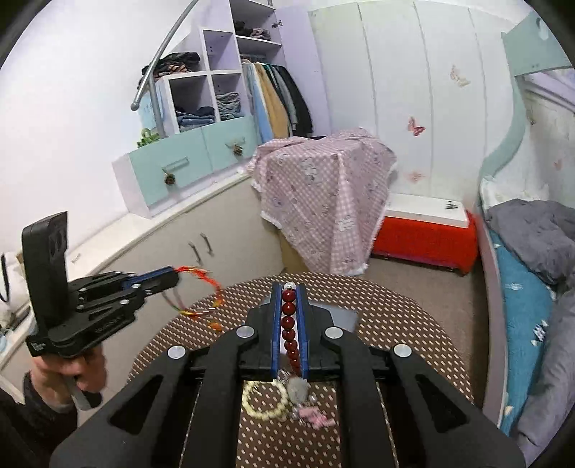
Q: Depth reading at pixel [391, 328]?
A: Roughly 30.7 centimeters from the viewpoint.
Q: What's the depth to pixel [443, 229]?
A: It's 106.9 centimeters away.
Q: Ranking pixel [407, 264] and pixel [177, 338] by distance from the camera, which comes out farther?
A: Pixel [407, 264] is further.
